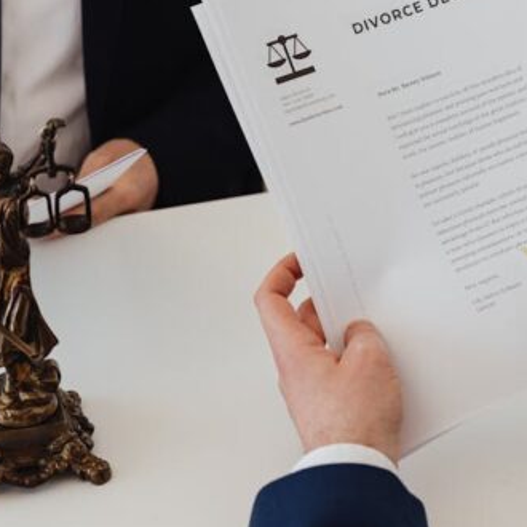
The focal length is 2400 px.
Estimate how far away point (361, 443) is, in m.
1.461
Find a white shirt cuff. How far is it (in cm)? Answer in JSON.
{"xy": [345, 457], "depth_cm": 144.4}
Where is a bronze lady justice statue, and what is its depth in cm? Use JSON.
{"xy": [15, 334], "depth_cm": 151.1}
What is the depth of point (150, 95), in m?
2.072
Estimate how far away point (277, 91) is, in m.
1.510
